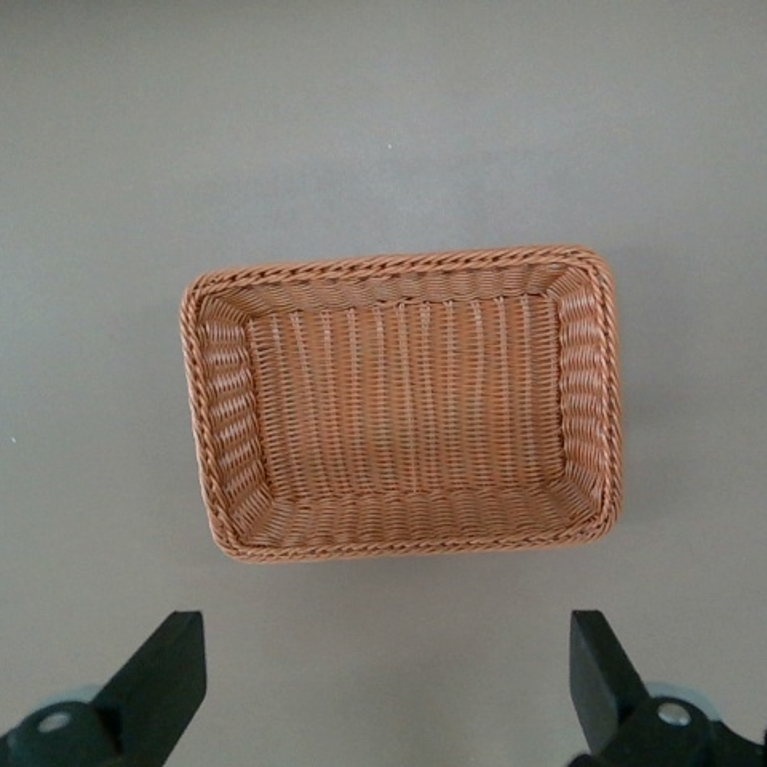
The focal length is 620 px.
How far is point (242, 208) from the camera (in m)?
0.529
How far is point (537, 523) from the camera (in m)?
0.521
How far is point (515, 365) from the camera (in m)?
0.547
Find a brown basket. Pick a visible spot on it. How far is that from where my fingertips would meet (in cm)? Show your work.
Where the fingertips would meet: pixel (389, 624), depth ≈ 16.4 cm
Brown basket: pixel (393, 403), depth ≈ 55.4 cm
Forward = object depth - fingertip depth = 55.4 - 16.4 = 39.0 cm
Right of the fingertips ≈ -2.0 cm
Down from the fingertips ≈ -5.1 cm
Distance = √(forward² + right² + down²) = √(39.0² + (-2.0)² + (-5.1)²) = 39.4 cm
